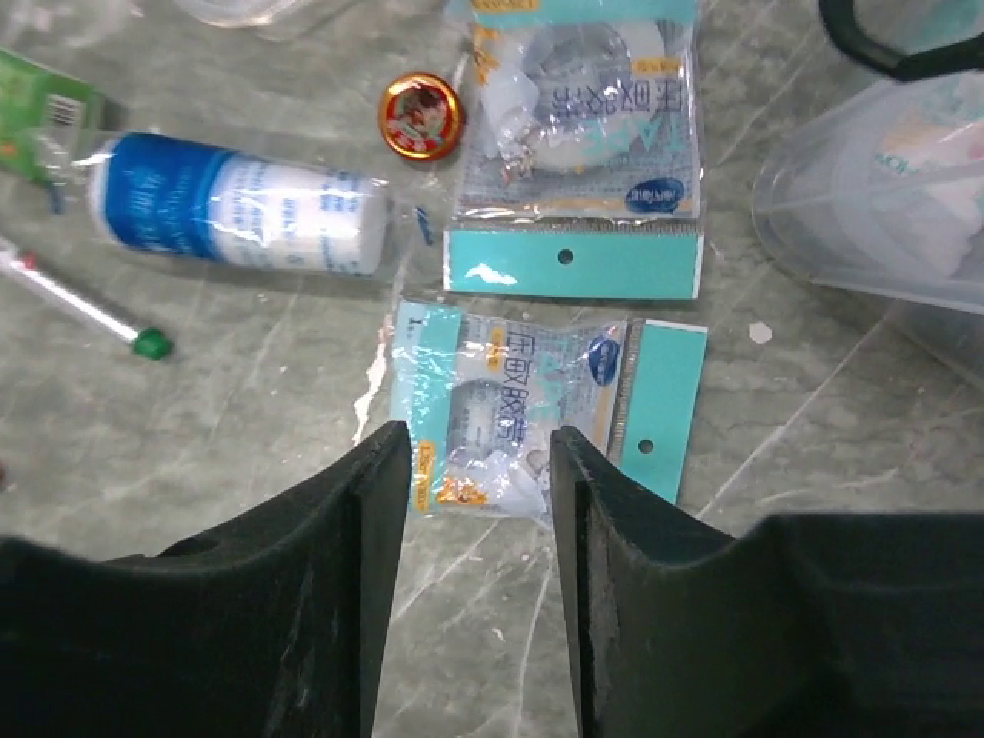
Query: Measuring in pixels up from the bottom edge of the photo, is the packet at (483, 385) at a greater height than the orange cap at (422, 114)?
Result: no
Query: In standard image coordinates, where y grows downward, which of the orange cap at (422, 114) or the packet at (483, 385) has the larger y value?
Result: the packet
